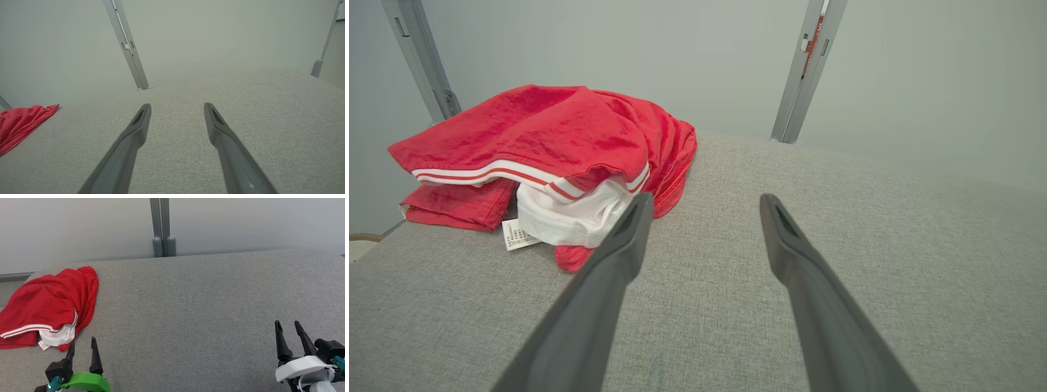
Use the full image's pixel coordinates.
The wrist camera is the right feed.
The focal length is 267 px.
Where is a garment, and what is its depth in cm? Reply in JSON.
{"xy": [556, 141], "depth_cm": 22.6}
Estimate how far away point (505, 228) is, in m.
0.22
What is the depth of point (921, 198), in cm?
33.4
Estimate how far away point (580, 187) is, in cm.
20.0
